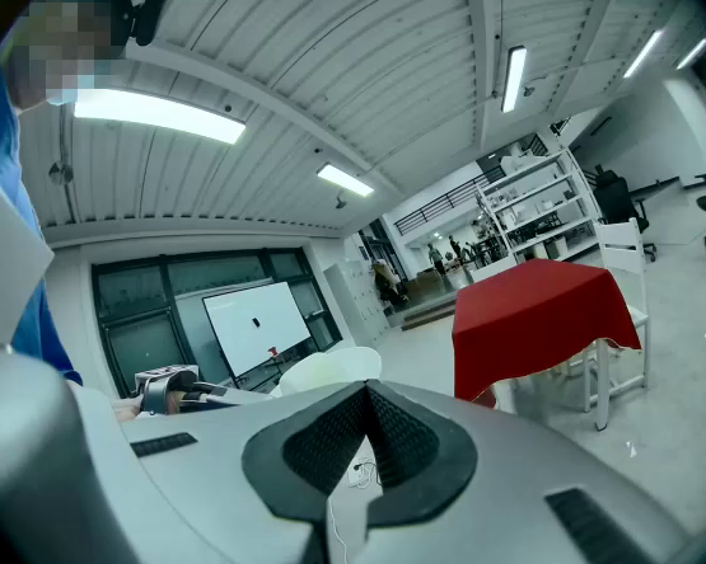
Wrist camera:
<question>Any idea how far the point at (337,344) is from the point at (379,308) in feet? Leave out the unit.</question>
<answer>4.8</answer>
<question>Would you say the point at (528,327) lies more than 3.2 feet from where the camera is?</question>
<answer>no</answer>
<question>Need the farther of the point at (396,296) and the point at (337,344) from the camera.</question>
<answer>point at (396,296)</answer>
